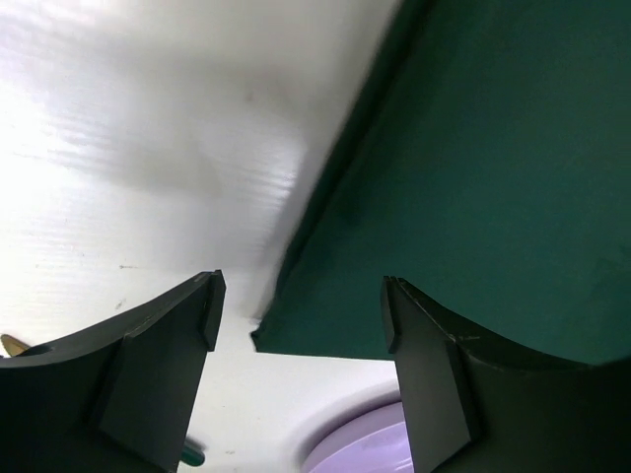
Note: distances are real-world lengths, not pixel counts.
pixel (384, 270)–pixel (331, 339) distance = 0.063 metres
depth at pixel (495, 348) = 0.080 metres
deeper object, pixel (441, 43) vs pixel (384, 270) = pixel (384, 270)
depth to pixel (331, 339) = 0.254 metres
